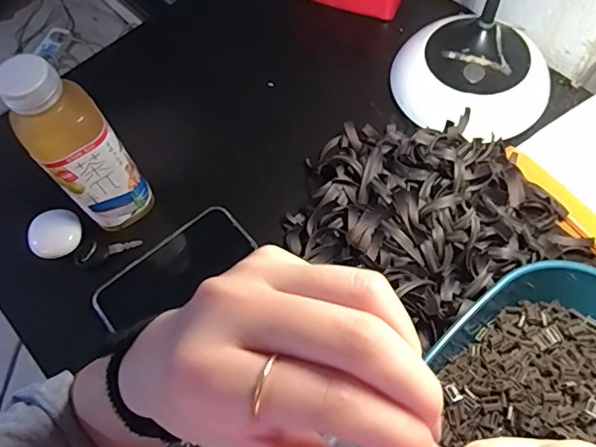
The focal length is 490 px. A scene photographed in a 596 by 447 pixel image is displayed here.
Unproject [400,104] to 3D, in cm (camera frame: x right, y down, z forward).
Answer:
(10.8, -12.4, 52.0)

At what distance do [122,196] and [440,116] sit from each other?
0.315 meters

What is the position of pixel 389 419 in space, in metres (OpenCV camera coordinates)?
(0.025, 0.054, 0.131)

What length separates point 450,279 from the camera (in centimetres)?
41.2

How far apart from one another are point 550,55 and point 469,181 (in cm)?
20.9

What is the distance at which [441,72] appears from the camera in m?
0.505

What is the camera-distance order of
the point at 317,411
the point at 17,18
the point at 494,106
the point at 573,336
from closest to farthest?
the point at 317,411 < the point at 573,336 < the point at 494,106 < the point at 17,18

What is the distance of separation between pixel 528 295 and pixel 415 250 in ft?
0.312

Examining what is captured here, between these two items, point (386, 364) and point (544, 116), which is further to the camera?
point (544, 116)

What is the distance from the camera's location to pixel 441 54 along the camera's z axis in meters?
0.512

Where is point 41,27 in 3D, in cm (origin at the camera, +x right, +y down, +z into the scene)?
(-85.8, -65.2, 168.6)

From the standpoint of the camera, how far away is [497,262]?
0.404 metres

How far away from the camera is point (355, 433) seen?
129 millimetres

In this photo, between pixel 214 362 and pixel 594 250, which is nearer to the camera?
pixel 214 362

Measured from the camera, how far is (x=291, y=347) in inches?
5.30

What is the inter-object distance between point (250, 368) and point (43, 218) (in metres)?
0.432

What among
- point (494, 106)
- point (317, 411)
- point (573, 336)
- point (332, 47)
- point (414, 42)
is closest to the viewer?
point (317, 411)

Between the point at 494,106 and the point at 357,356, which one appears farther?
the point at 494,106

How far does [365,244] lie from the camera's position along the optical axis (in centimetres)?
43.3

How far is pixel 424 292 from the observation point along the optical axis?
410 millimetres

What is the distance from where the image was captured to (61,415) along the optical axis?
30.5 cm

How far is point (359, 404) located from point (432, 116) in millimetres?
412

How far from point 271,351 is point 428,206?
1.014ft
